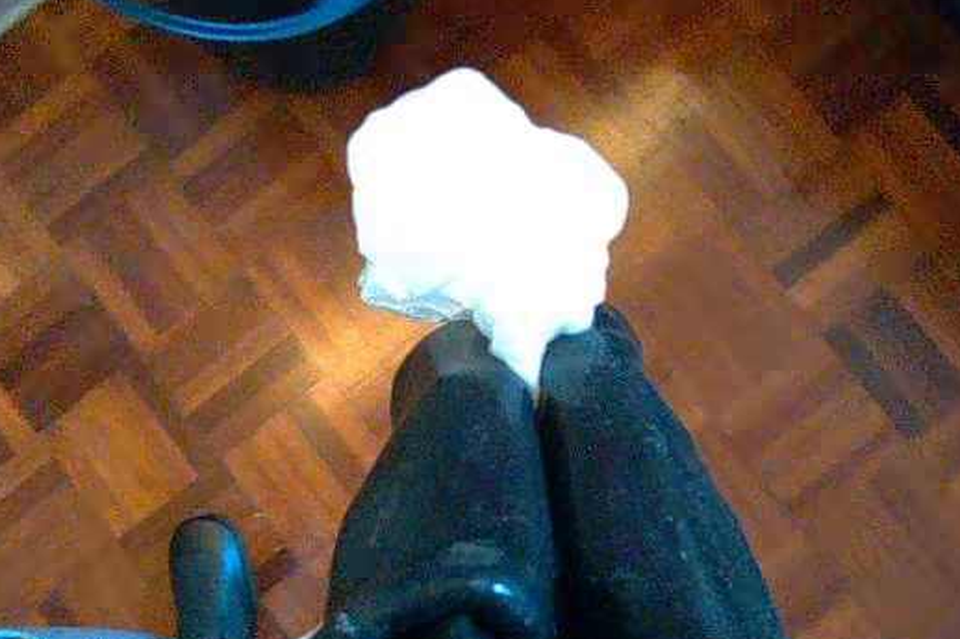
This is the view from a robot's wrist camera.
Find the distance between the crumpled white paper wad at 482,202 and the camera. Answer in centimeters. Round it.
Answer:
8
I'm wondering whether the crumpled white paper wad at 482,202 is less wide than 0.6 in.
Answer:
Nope.
